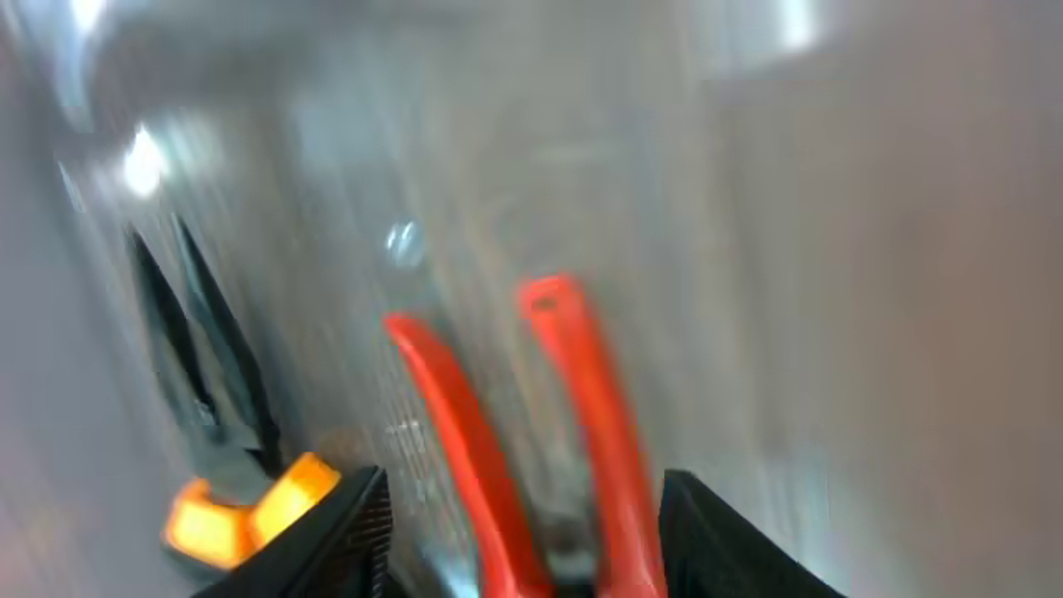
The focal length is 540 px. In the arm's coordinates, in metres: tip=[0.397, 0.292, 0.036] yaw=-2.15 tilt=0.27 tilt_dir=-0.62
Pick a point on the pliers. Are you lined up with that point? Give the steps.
Pliers: at (555, 309)
Spot straight below the gripper: (524, 404)
Offset right in the picture ≈ 0.007 m
Offset up in the picture ≈ 0.025 m
Picture right, in the arm's axes = (cos(yaw), sin(yaw)) = (cos(-2.15), sin(-2.15)) = (-0.547, -0.837)
Picture up, in the arm's axes = (-sin(yaw), cos(yaw)) = (0.837, -0.547)
Move = offset right × picture right + offset up × picture up = 0.007 × (-0.547, -0.837) + 0.025 × (0.837, -0.547) = (0.017, -0.020) m
New position = tip + move = (0.397, 0.292) + (0.017, -0.020) = (0.414, 0.272) m
Length of the move = √(0.017² + (-0.020)²) = 0.026 m
Lined up (within 0.02 m)? 0.026 ≥ 0.02, so no
